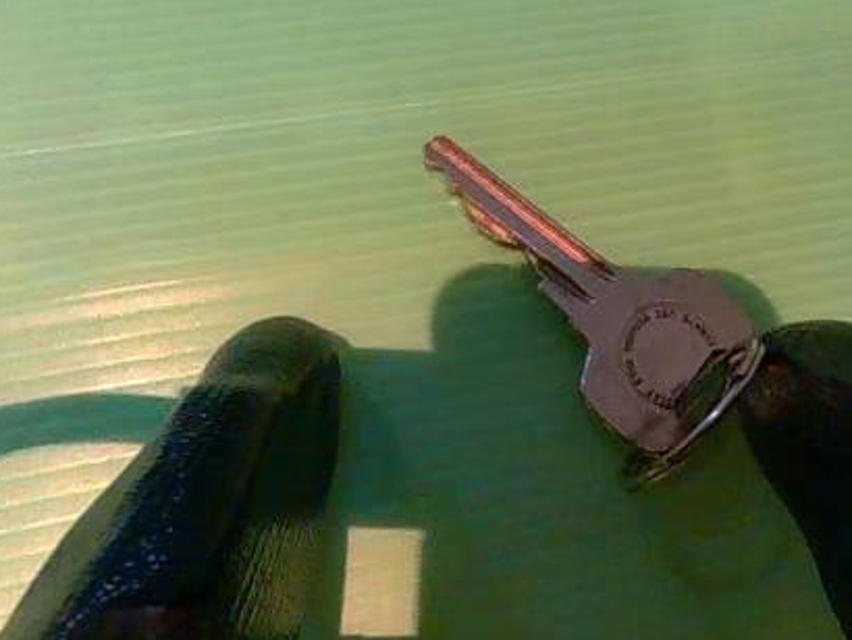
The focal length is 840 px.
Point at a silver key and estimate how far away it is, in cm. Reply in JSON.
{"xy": [676, 350], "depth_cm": 10.5}
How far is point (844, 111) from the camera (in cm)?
13.4
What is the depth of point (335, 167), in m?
0.122
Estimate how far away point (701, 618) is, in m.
0.102
